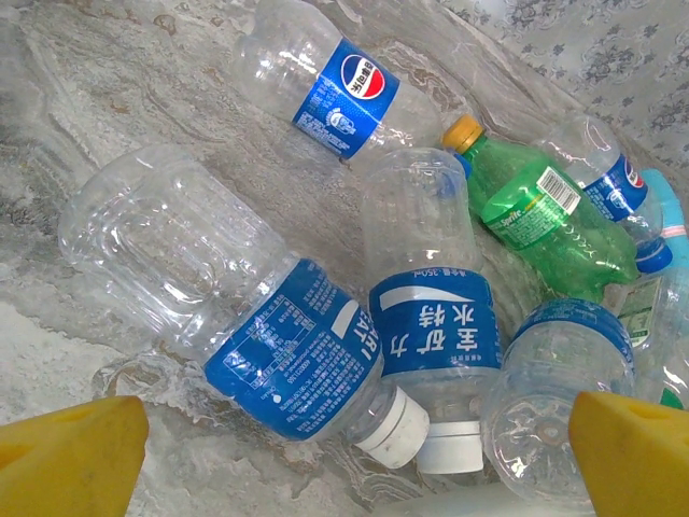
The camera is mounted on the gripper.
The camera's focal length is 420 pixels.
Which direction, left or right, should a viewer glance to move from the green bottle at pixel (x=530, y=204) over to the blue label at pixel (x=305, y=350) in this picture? left
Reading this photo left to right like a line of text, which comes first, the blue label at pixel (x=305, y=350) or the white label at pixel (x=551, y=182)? the blue label
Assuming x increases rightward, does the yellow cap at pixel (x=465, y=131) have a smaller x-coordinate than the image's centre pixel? no
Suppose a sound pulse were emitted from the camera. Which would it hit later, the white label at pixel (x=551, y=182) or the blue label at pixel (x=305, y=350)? the white label
